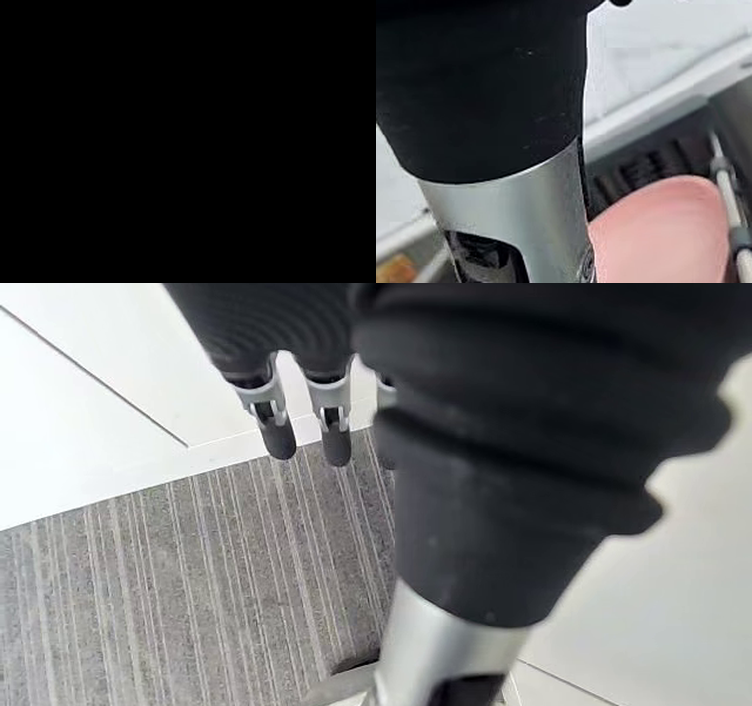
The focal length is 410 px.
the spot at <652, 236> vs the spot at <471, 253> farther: the spot at <652, 236>
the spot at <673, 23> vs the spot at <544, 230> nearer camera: the spot at <544, 230>
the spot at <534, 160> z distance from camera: 66 mm
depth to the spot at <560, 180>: 70 mm
